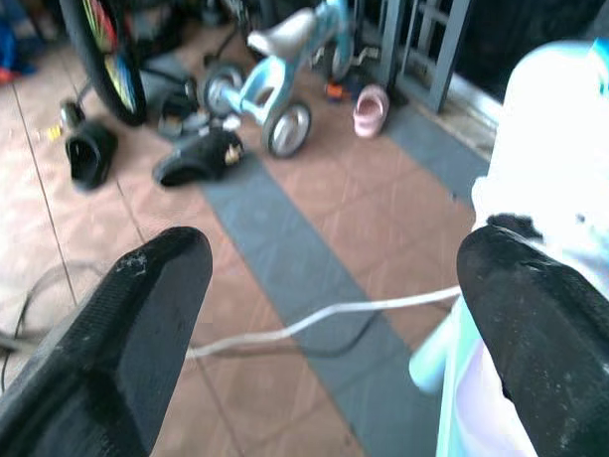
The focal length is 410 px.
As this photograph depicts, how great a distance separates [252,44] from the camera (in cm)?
105.2

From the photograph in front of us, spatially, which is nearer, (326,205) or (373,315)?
(373,315)

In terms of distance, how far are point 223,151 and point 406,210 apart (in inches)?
20.19

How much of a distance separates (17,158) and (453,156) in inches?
50.30

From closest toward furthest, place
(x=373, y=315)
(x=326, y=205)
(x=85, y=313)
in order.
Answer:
(x=85, y=313)
(x=373, y=315)
(x=326, y=205)

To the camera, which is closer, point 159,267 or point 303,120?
point 159,267

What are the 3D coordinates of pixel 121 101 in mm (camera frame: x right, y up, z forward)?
(-485, 336, 1077)

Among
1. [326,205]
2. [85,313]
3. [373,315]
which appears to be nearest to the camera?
[85,313]

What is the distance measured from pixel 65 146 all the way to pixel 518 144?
128.6 cm

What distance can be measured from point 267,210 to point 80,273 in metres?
0.479

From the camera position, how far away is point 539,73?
341mm

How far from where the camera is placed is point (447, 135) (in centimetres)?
118.0

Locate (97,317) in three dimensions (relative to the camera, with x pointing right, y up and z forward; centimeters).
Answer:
(-3.2, -1.4, 6.2)

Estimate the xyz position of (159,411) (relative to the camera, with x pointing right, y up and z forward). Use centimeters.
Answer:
(-2.6, -3.3, 7.4)

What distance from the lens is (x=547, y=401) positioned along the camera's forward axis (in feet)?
0.218

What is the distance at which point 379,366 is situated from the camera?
836mm

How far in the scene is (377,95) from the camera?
1.186 meters

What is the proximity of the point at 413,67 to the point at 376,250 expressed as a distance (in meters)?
0.625

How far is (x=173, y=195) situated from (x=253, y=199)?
223mm

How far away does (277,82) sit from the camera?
112.9 cm

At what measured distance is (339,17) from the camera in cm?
115.7

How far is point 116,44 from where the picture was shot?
1.140 m
